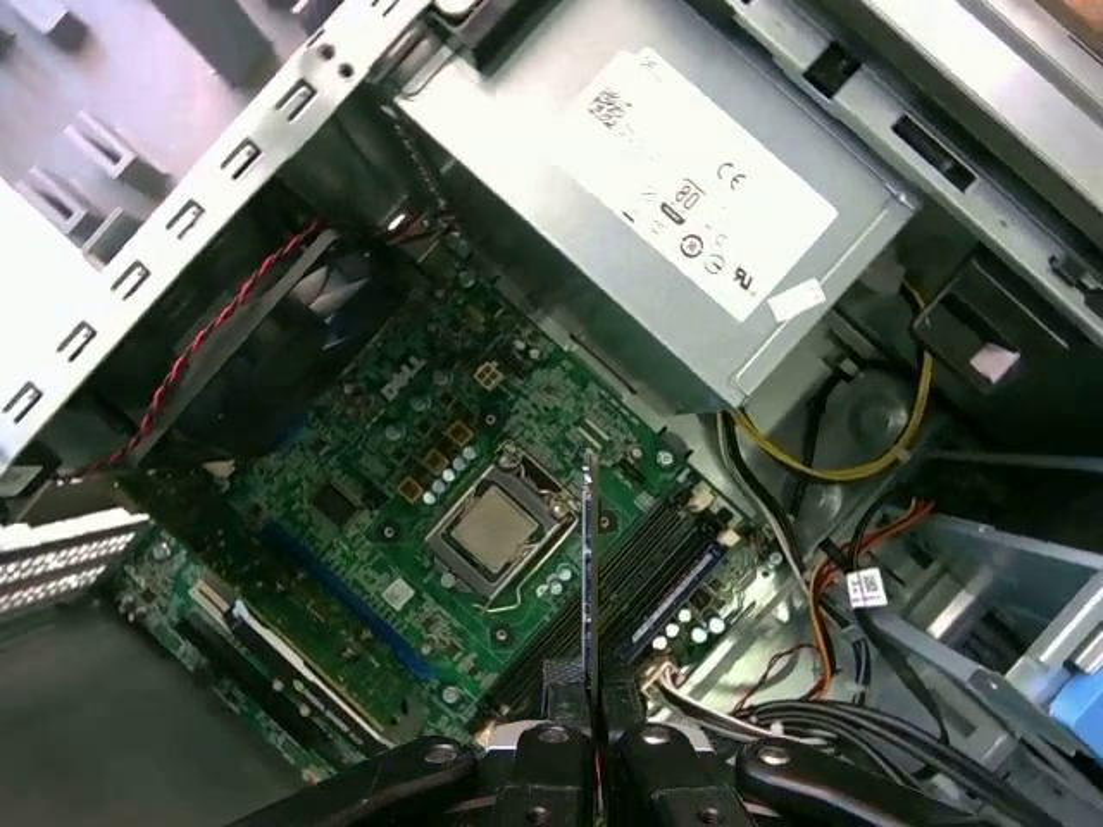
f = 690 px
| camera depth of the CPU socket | 0.33 metres |
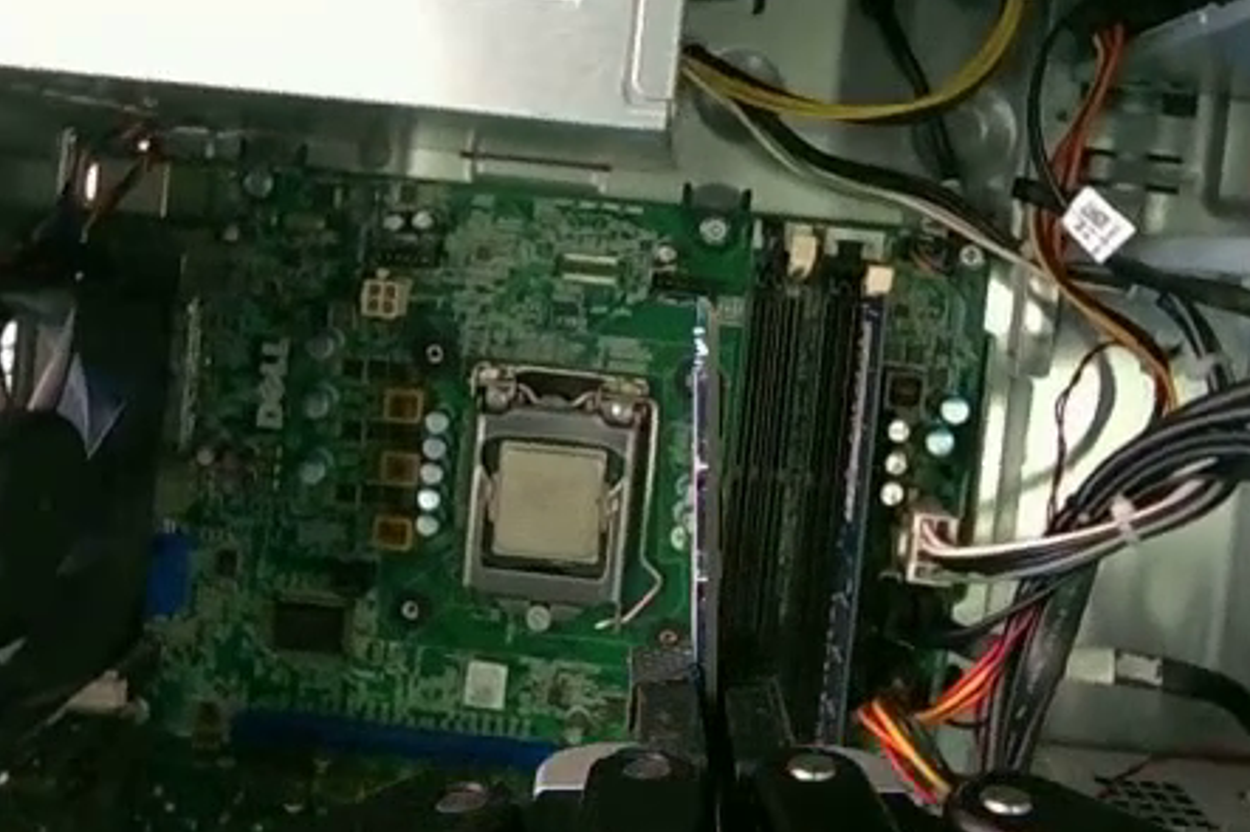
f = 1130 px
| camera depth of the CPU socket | 0.32 metres |
